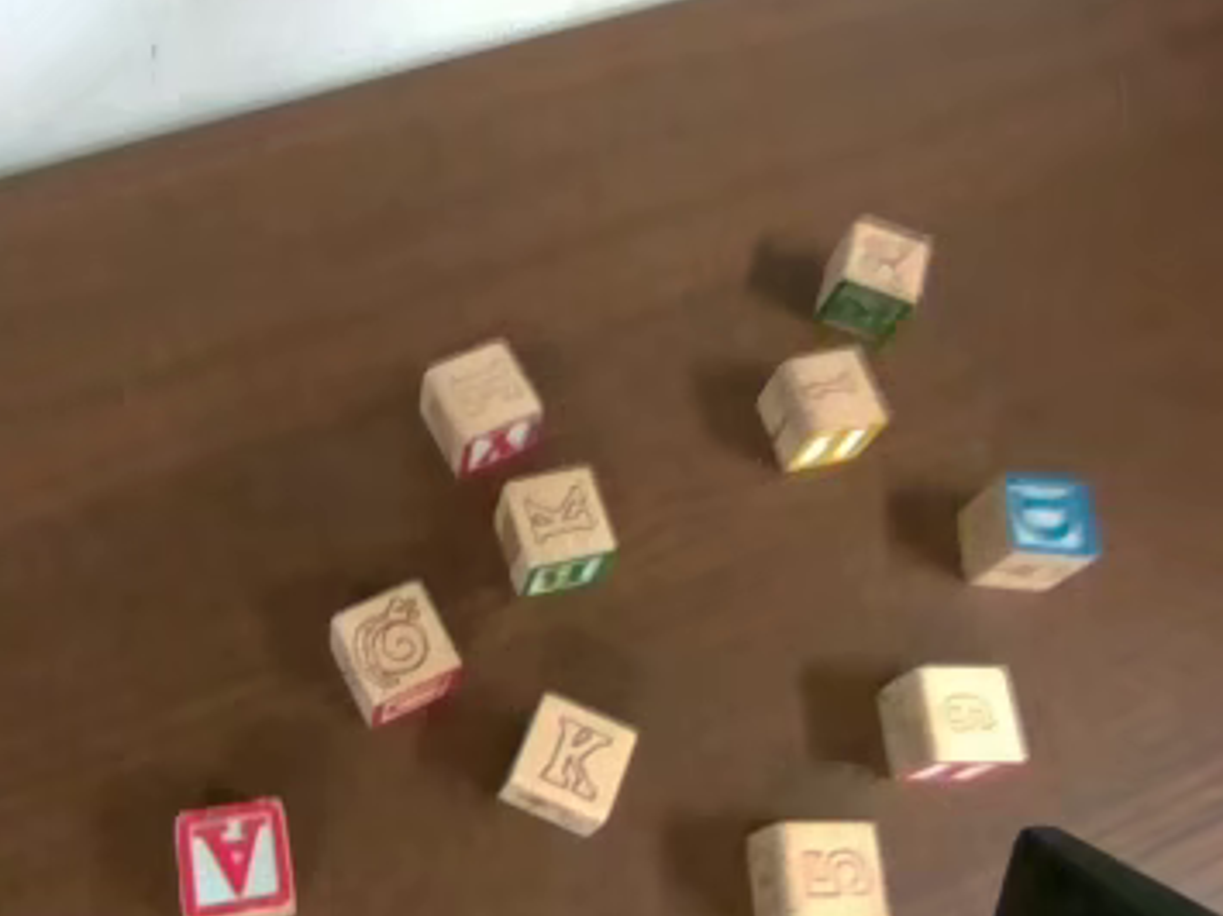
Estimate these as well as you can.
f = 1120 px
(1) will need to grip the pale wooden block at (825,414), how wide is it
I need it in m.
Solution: I'd put it at 0.041 m.
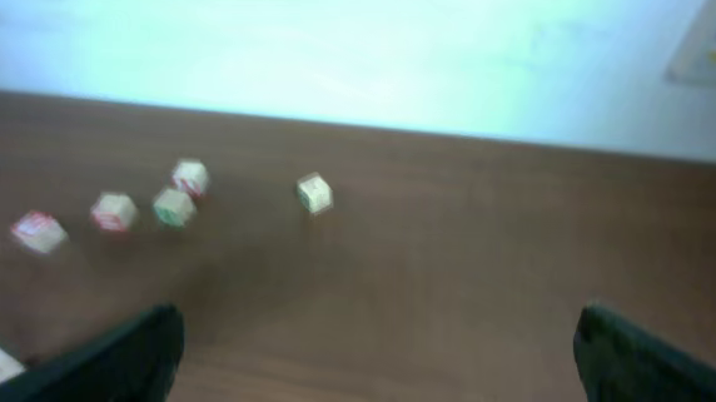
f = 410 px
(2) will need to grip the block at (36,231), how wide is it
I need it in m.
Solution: I'd put it at 0.047 m.
